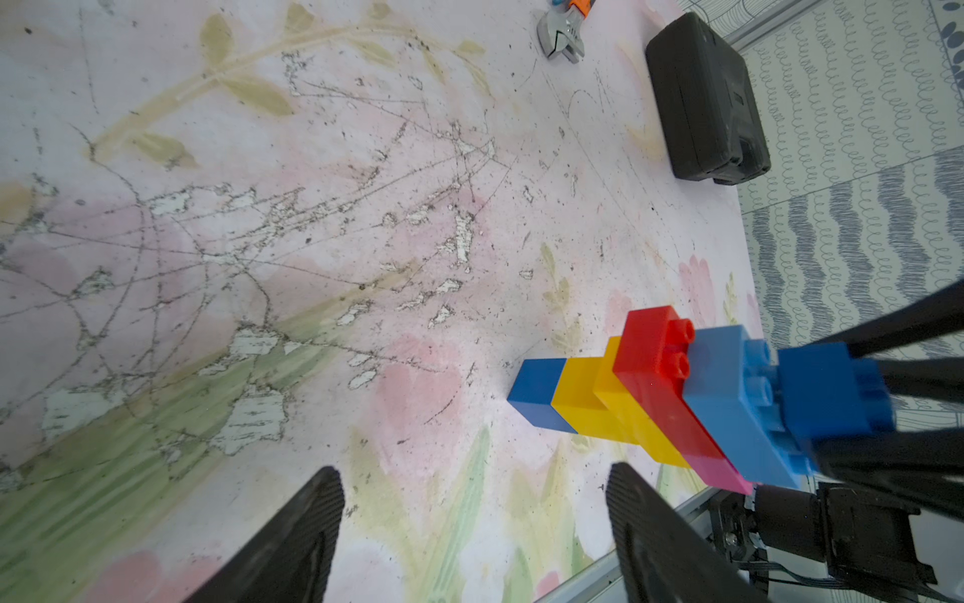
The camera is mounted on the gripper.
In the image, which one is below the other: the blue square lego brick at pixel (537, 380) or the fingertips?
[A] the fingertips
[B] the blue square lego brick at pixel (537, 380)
[A] the fingertips
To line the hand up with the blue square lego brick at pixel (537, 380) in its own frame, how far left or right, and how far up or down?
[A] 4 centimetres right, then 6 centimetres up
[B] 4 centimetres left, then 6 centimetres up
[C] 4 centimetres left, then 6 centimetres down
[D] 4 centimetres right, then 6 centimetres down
[D] 4 centimetres right, then 6 centimetres down
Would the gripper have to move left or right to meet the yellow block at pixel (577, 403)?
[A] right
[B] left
[A] right
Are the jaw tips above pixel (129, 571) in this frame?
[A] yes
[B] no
[A] yes
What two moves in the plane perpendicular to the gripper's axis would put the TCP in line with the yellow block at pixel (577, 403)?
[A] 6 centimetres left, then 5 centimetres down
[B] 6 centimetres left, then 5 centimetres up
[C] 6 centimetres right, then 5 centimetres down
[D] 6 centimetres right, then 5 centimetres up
[C] 6 centimetres right, then 5 centimetres down
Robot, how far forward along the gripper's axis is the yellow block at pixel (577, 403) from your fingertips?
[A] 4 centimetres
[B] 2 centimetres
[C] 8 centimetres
[C] 8 centimetres
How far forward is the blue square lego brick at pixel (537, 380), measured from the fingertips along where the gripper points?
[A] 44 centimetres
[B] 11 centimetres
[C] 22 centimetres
[B] 11 centimetres
